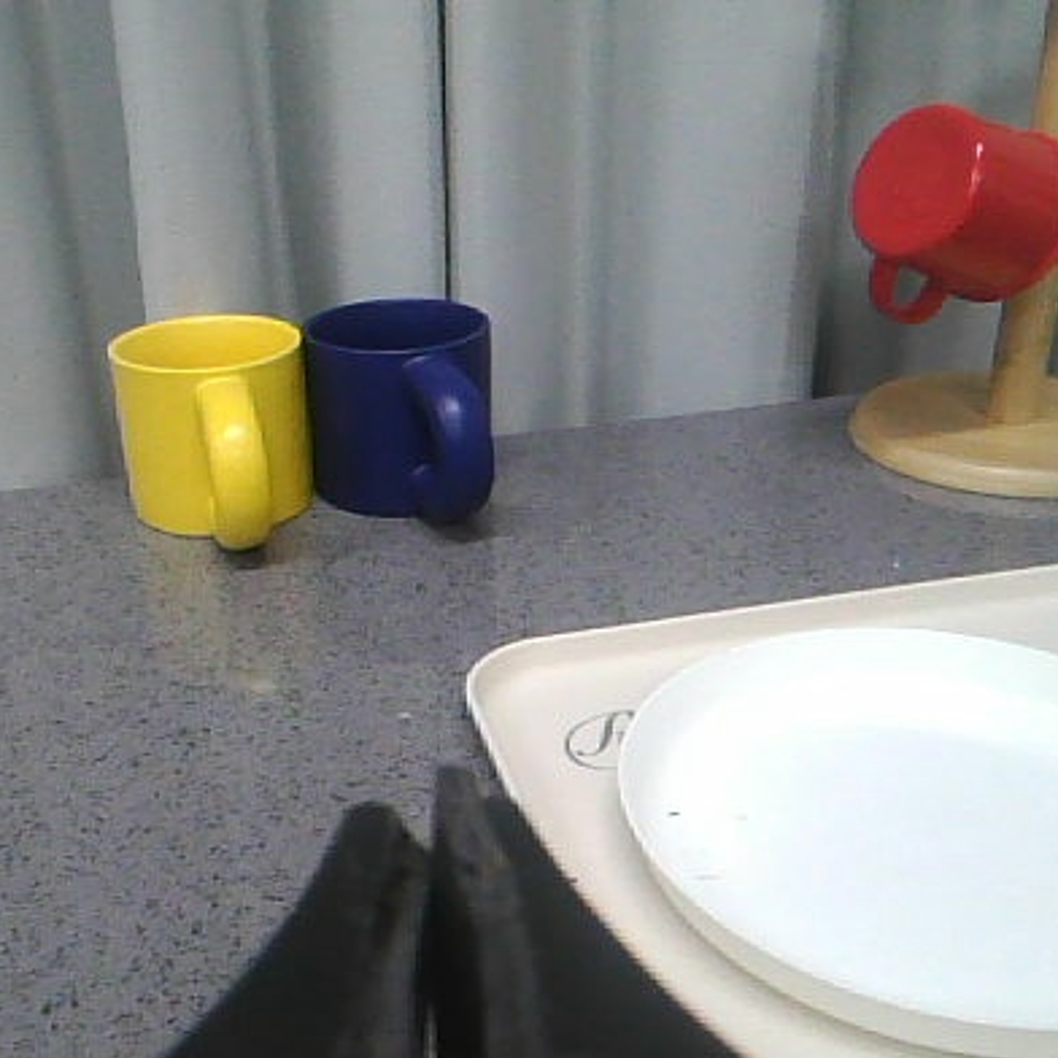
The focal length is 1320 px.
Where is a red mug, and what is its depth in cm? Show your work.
Pixel: (967, 201)
Edge pixels: (948, 103), (991, 301)
Size in the image = √((991 − 948)² + (301 − 103)²) = 203 px
True size ≈ 8.8 cm
Distance from the camera = focal length × true size / size in the image = 1320 × 8.8 / 203 = 57.2 cm
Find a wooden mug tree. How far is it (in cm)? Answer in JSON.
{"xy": [1013, 430], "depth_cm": 64.7}
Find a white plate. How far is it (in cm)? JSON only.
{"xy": [983, 848], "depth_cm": 38.6}
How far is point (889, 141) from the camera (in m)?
0.57
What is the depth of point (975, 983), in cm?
34.0
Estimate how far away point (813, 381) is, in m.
0.75
